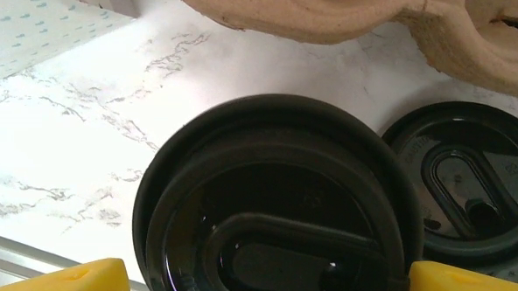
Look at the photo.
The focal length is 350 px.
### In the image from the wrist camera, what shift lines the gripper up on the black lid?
0.2 cm right, 1.5 cm up

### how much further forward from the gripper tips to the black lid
0.5 cm

